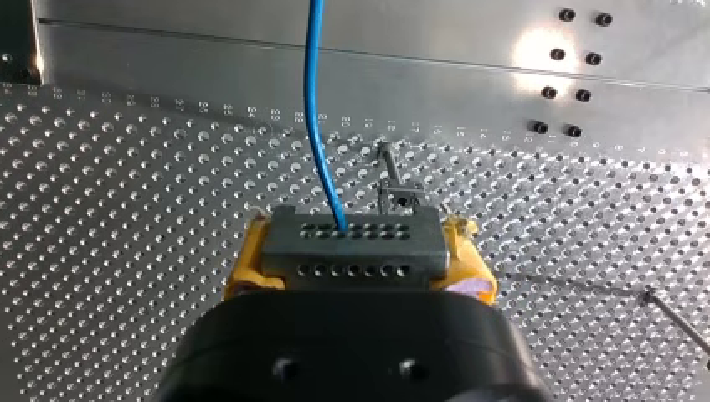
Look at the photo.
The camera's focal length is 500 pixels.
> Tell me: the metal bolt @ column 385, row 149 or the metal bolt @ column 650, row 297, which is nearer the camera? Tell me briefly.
That's the metal bolt @ column 385, row 149.
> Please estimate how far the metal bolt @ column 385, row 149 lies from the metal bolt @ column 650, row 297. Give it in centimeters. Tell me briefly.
Straight line: 30.9cm.
